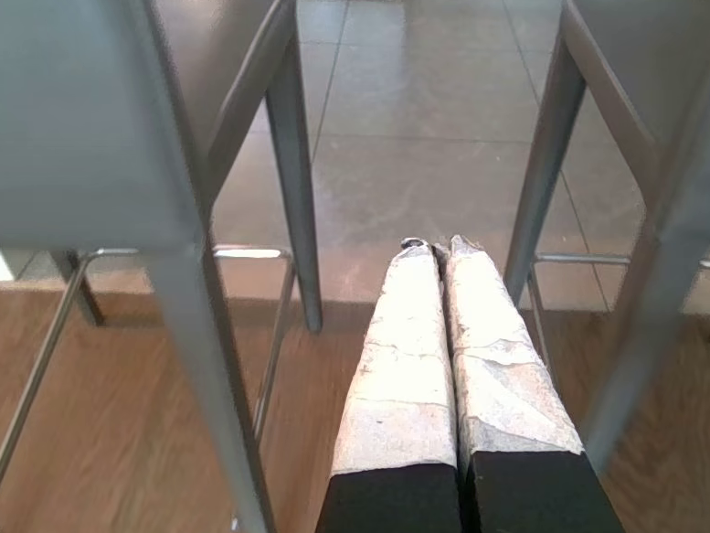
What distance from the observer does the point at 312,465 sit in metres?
0.837

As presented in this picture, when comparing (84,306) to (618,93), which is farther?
(84,306)

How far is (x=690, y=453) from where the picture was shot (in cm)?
82.7

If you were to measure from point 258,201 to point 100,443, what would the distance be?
2.006ft

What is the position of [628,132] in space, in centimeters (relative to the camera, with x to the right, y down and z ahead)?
(21.3, -10.4, 45.4)

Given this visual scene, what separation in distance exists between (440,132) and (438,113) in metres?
0.097

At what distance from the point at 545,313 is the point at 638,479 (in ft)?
1.098

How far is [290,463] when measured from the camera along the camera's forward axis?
0.840 metres

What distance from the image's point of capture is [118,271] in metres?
1.133

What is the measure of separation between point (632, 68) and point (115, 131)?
0.410 meters

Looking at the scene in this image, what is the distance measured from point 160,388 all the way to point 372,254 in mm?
468

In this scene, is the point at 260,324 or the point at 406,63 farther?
the point at 406,63

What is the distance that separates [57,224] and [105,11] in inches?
5.53

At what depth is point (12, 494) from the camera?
0.813 metres

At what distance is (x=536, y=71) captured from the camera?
1.772m

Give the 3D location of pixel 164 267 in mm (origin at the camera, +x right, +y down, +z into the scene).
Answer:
(-121, 1, 384)

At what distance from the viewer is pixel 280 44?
1.945ft

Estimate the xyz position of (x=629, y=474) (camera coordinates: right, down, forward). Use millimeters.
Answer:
(391, 297, 808)

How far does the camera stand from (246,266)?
114.7cm

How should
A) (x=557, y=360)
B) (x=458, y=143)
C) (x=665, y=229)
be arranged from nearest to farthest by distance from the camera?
(x=665, y=229) → (x=557, y=360) → (x=458, y=143)

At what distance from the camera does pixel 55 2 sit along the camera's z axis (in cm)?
27.1

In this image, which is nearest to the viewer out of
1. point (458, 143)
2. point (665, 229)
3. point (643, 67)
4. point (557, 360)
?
point (665, 229)
